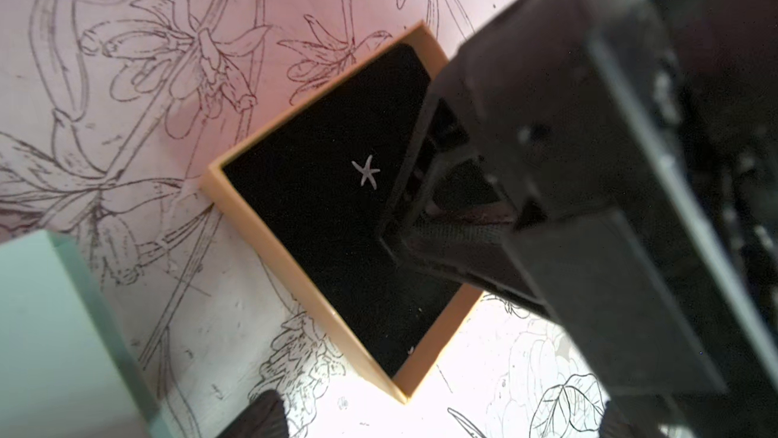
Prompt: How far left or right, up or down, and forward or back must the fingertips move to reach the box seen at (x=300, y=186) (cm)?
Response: 4.4cm left / 3.3cm up / 4.8cm forward

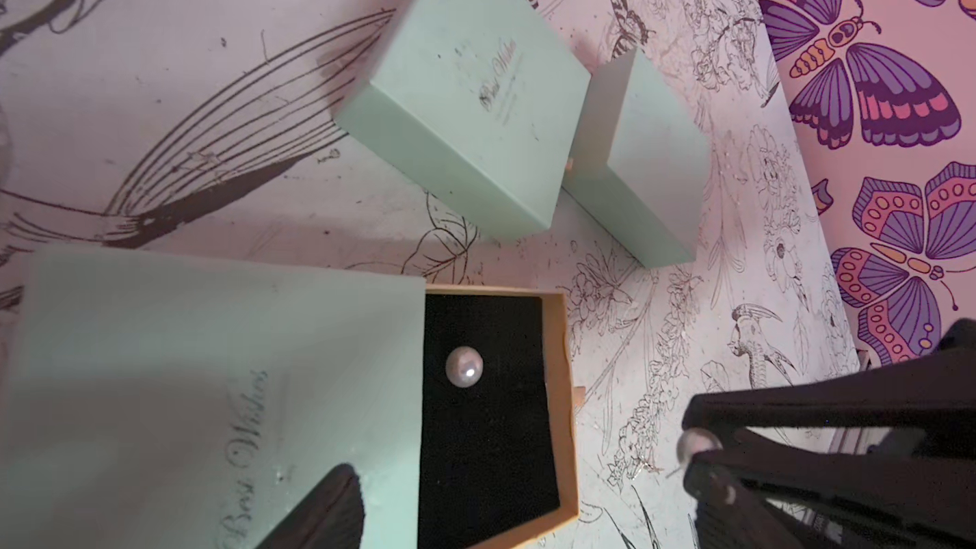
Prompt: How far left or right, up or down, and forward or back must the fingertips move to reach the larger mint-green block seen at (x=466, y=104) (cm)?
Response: 2.6cm left / 4.9cm up / 11.9cm forward

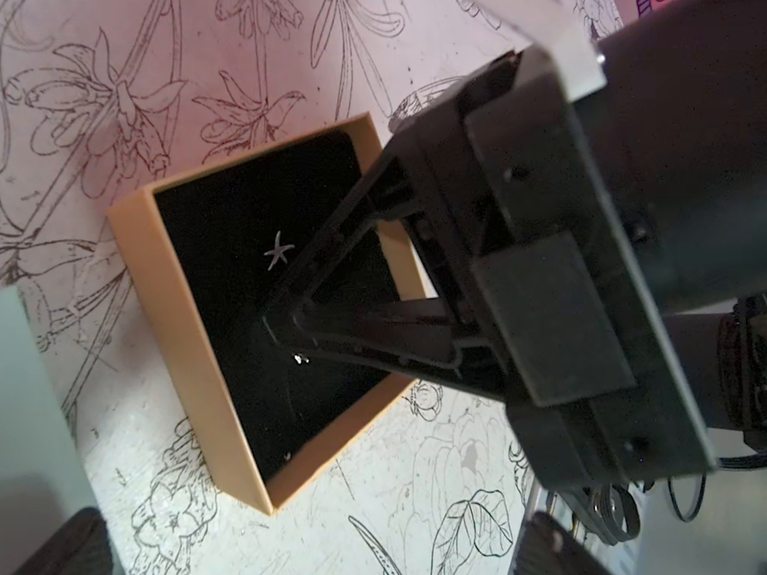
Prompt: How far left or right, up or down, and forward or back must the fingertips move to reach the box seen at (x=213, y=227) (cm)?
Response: 2.9cm left / 2.9cm up / 7.0cm forward

